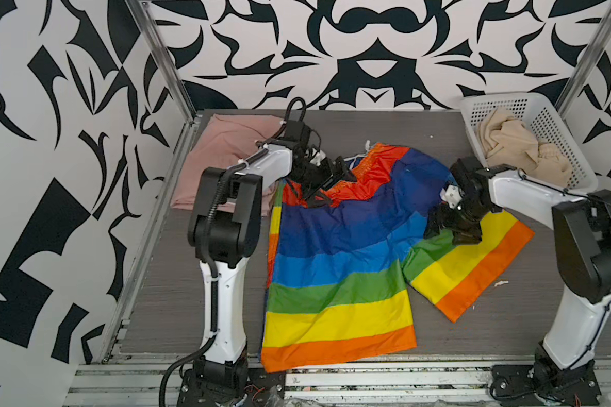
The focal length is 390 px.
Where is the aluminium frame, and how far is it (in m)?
(449, 389), 0.765 m
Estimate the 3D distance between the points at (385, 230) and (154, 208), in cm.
64.4
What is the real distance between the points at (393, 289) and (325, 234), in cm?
20.9
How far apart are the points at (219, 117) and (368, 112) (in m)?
0.47
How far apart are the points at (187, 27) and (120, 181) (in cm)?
43.7
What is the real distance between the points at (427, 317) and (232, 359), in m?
0.42
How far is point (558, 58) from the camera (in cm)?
115.0
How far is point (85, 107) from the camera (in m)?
0.82
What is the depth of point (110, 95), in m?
0.90
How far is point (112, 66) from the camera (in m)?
0.92
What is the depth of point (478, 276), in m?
0.88
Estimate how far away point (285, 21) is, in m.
1.05
